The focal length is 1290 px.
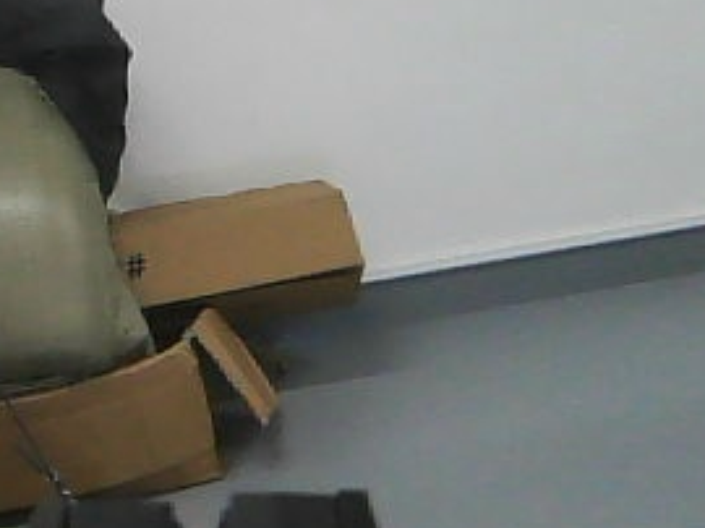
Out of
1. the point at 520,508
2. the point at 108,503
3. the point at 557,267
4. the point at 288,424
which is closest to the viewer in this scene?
the point at 108,503

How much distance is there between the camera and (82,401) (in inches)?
79.39

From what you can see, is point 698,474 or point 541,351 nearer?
point 698,474

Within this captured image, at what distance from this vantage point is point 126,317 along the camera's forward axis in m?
2.059

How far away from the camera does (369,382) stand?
8.140 ft

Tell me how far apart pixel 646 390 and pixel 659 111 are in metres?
0.664

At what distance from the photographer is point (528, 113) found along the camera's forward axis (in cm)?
266.7

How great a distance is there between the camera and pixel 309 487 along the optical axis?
6.936 feet

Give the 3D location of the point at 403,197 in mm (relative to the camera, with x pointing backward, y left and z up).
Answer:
(-2667, -103, 136)

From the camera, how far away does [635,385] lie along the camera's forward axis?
2366 millimetres

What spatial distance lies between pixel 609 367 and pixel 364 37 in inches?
30.59

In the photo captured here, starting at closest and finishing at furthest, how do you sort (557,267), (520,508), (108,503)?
(108,503) → (520,508) → (557,267)

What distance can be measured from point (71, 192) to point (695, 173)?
4.441ft

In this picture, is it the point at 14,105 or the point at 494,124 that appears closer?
the point at 14,105

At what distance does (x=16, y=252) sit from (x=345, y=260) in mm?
625

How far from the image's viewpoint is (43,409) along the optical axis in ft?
6.574

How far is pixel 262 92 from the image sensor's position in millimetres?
2541

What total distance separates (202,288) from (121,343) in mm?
296

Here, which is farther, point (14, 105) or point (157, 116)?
point (157, 116)

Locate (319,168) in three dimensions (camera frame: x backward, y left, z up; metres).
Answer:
(-2.613, 0.065, 0.192)

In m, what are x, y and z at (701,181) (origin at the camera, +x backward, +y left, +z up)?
(-2.791, -0.712, 0.170)

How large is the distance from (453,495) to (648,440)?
0.345 m

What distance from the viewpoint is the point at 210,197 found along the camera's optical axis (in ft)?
8.472
